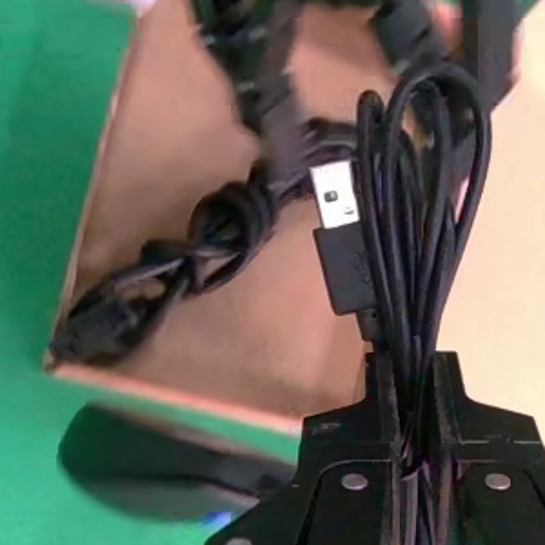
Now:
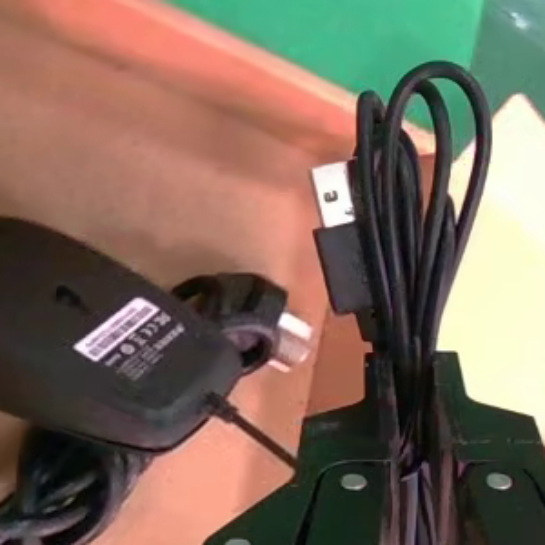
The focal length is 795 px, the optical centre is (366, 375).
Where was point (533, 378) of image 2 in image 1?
out of view
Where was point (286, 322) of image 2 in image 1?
hidden
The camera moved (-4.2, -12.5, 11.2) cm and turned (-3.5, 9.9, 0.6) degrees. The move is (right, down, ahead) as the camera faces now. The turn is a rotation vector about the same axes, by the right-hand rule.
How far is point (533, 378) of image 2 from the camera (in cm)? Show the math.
Match in image 1: out of view, so can't triangulate
Depth by eye ≈ 44.5 cm
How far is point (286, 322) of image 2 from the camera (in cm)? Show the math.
Match in image 1: hidden, so can't triangulate
Depth by eye ≈ 31.2 cm
